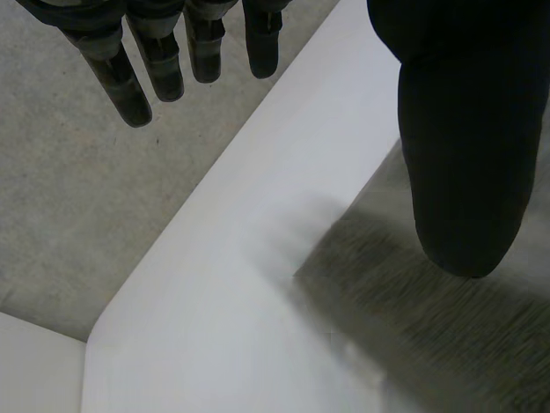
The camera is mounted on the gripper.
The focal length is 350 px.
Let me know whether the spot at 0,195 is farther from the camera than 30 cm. yep
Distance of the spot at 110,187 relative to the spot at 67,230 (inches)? approx. 4 in
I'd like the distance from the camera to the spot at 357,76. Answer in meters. approx. 0.45 m
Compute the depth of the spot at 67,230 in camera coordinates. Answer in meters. approx. 0.55 m
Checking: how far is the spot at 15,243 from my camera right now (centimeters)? approx. 52 cm
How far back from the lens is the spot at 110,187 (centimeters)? approx. 56 cm
